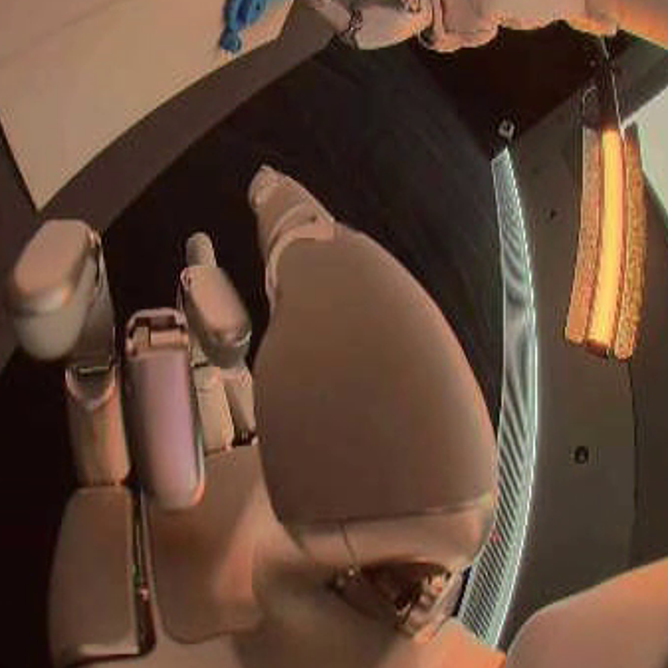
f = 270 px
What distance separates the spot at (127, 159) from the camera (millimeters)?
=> 192
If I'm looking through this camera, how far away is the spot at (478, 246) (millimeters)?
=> 1841
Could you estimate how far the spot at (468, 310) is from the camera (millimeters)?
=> 1595
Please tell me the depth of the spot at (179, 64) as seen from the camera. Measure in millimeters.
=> 166
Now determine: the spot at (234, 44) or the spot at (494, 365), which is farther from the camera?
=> spot at (494, 365)
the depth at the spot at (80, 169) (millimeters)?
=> 131
